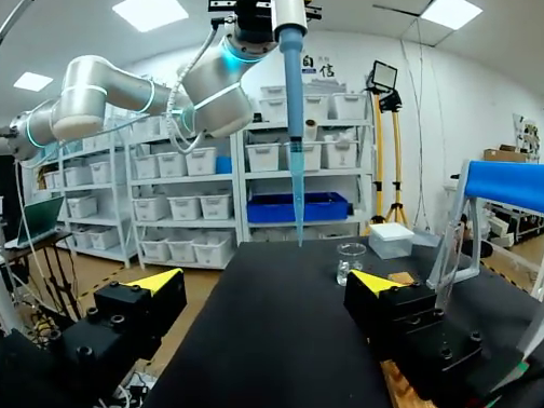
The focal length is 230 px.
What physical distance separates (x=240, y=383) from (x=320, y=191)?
2.306 m

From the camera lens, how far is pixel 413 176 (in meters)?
2.289

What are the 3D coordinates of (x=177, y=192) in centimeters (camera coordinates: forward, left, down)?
(248.9, 109.6, -12.5)

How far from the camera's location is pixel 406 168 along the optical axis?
2284 mm

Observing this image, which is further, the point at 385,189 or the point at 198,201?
the point at 385,189

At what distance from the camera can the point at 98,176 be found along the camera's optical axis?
78.58 inches

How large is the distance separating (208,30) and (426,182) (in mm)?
3150

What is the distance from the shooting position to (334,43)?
2104 millimetres

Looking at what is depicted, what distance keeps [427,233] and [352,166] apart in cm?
132.7

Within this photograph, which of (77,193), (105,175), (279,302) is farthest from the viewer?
(77,193)

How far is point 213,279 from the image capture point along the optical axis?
2004mm

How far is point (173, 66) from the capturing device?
2.274 metres

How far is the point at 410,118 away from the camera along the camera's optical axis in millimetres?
2181

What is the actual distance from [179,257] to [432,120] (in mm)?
3283

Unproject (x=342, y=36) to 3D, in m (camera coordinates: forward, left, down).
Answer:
(2.075, -0.861, -1.982)

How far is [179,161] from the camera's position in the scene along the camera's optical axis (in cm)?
194.0

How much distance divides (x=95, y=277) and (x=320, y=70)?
3.356 metres

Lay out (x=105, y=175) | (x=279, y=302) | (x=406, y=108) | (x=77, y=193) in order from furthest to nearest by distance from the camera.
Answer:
(x=77, y=193)
(x=406, y=108)
(x=105, y=175)
(x=279, y=302)

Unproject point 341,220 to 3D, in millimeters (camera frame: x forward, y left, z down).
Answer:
(1872, -591, 144)

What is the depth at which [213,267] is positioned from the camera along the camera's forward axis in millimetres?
2054

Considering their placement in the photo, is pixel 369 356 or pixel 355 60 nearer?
pixel 369 356

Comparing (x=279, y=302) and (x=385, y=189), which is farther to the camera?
(x=385, y=189)

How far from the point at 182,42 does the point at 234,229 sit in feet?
7.729
